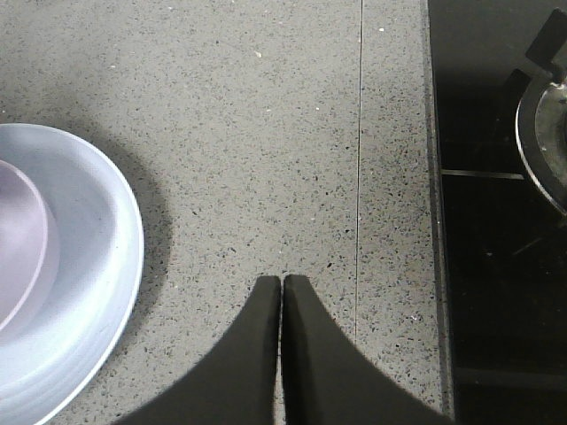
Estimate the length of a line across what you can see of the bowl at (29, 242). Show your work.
Physical span ~ 8.4 cm
Edge pixels: (29, 179), (29, 321)
Span in the image = 321 - 179 = 142 px
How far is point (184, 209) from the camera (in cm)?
32.7
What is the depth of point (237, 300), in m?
0.294
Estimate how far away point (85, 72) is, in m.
0.393
